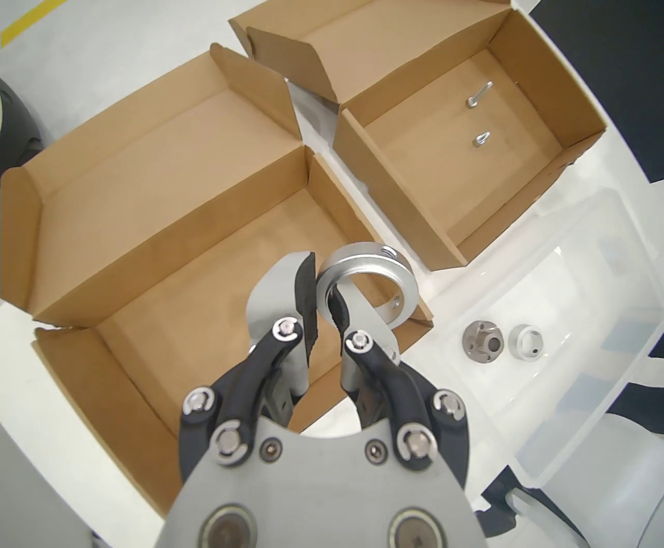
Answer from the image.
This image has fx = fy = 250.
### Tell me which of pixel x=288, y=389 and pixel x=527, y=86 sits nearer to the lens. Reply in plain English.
I'd say pixel x=288, y=389.

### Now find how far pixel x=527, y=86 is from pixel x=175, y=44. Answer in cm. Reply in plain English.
It comes to 55.3 cm.

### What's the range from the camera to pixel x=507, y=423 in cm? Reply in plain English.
Approximately 32.0 cm.

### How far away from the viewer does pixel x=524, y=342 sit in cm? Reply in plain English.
Approximately 33.6 cm.

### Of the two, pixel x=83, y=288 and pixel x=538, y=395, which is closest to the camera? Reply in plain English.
Pixel x=83, y=288, I think.

